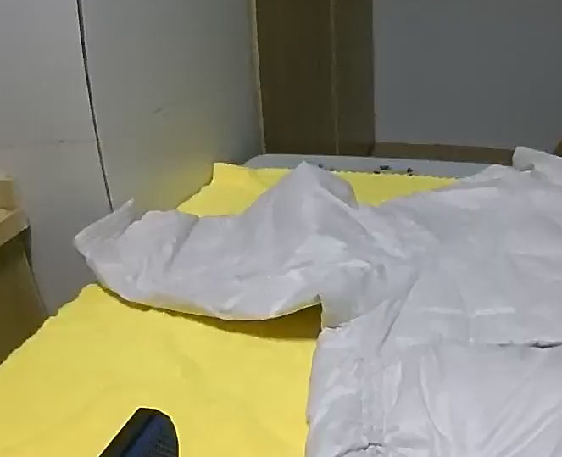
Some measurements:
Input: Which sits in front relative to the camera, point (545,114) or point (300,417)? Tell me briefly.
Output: Point (300,417), it seems.
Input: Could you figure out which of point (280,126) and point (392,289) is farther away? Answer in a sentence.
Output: That's point (280,126).
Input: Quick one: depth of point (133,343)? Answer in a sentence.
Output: That's 57.2 cm.
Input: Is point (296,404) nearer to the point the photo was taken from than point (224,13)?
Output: Yes.
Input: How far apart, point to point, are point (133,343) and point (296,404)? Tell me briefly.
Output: 22.2 cm
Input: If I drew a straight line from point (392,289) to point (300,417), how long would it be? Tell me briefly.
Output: ~17.6 cm
